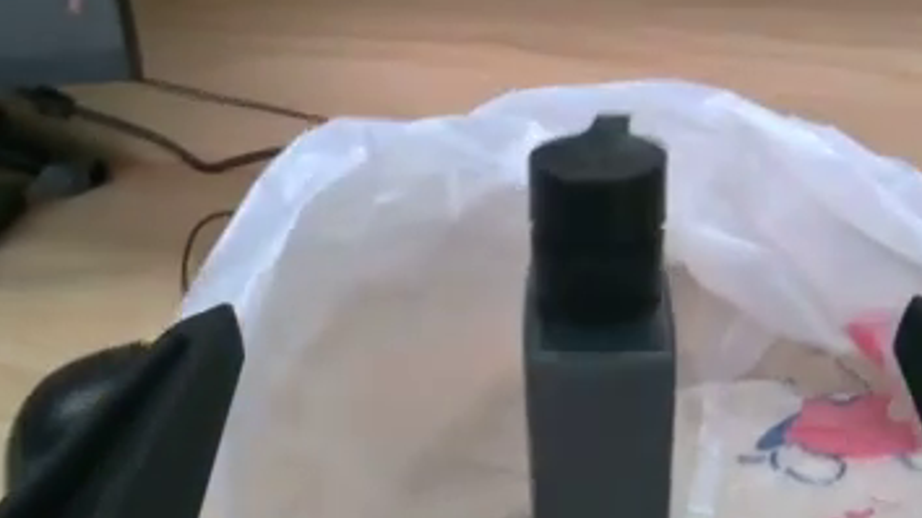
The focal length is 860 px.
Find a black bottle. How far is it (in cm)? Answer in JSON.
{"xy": [600, 360], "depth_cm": 18.8}
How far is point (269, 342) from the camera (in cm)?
20.8
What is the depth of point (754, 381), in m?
0.335
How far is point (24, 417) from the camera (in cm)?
31.7
